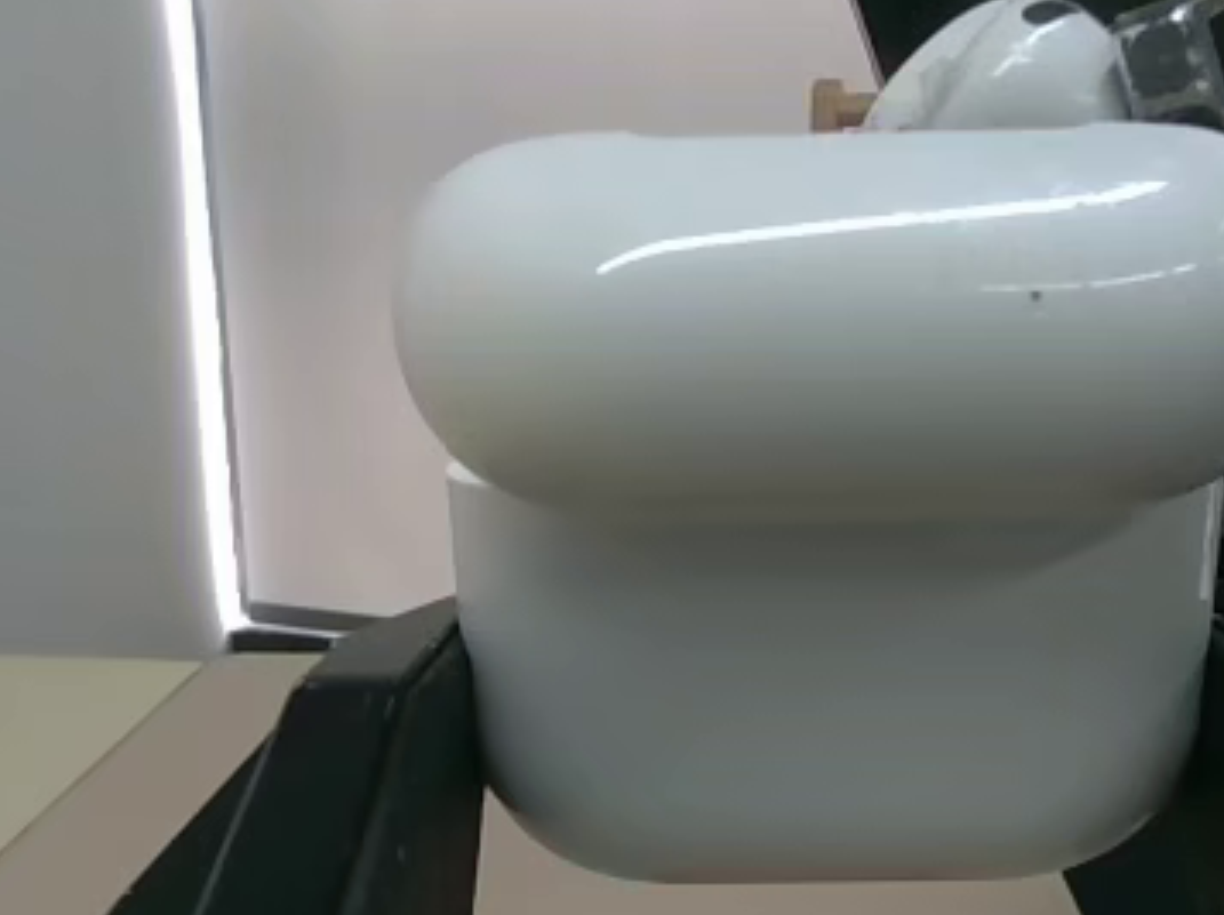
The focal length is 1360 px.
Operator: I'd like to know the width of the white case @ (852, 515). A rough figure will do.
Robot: From the image, the width of the white case @ (852, 515) is estimated at 49 millimeters.
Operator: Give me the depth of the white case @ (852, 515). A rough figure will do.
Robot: The white case @ (852, 515) lies at roughly 81 millimeters from the camera.
